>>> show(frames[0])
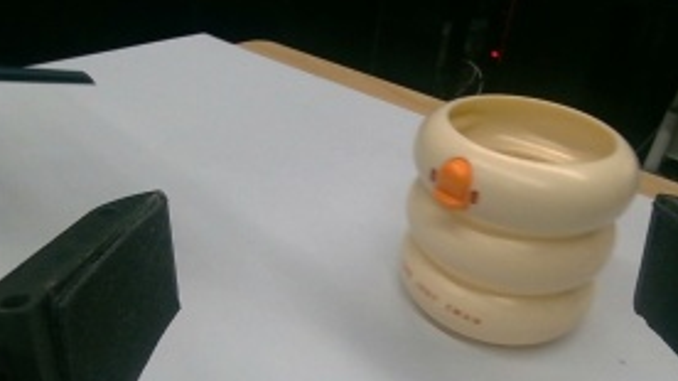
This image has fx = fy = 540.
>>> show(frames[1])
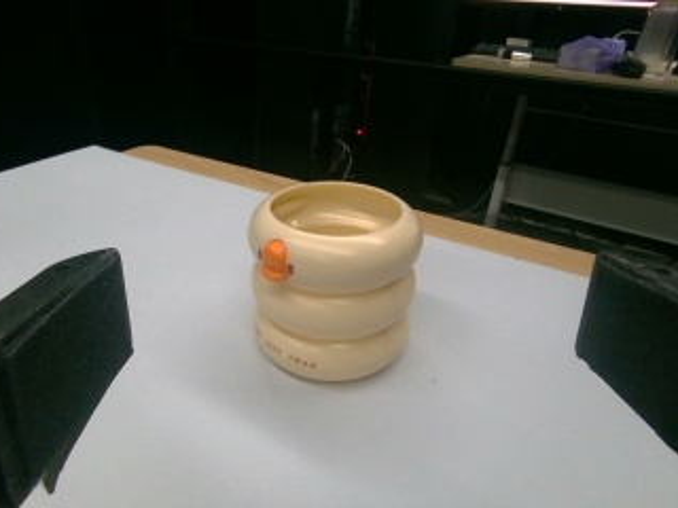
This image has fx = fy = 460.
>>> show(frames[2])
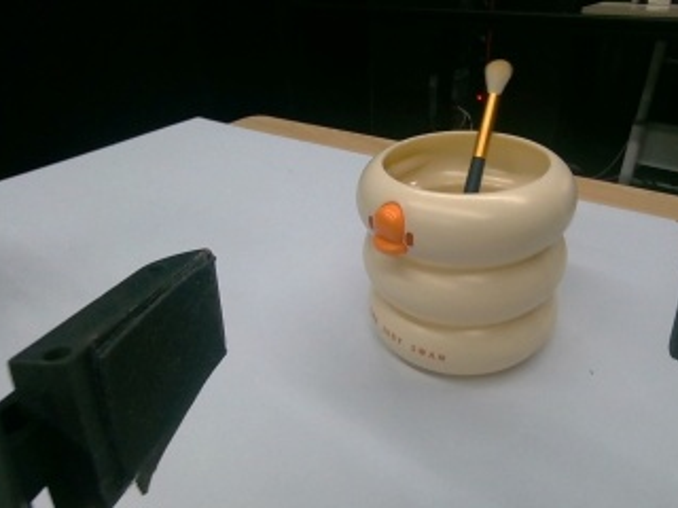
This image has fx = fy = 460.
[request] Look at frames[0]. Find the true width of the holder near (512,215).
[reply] Approx. 9.5 centimeters
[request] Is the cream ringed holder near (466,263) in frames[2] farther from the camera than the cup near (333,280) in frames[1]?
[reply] No
